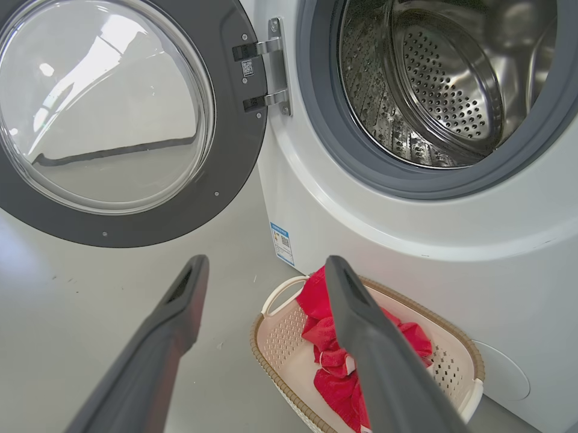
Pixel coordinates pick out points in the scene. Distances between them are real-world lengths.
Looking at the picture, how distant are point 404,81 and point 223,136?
0.52 m

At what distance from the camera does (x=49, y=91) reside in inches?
13.89

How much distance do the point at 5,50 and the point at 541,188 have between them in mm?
627

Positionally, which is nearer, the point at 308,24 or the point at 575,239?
the point at 575,239

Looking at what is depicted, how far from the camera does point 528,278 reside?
342 millimetres

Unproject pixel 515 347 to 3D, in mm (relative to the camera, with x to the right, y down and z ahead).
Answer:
(291, 169, 389)

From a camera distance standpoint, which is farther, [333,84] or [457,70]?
[457,70]

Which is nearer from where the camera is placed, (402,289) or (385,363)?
(385,363)

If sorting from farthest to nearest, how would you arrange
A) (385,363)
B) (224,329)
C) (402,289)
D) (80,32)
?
(224,329)
(402,289)
(80,32)
(385,363)

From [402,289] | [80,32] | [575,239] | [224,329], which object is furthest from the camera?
[224,329]

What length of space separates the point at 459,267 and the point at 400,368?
15.32 inches

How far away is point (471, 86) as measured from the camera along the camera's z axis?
0.67m

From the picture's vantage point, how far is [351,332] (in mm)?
82

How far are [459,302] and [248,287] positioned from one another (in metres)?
0.49

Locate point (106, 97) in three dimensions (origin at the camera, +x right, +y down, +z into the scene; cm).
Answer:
(-23.8, -15.6, 37.1)

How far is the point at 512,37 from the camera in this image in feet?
1.90

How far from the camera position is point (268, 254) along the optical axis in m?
0.87

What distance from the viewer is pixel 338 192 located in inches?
21.10

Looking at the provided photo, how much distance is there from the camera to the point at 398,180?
43.9 centimetres

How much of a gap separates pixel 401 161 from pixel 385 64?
0.38 meters

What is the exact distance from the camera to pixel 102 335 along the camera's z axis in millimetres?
683

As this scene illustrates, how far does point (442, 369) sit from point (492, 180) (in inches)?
11.48

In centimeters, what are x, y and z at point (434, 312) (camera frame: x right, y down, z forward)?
(22.2, 14.9, 46.6)
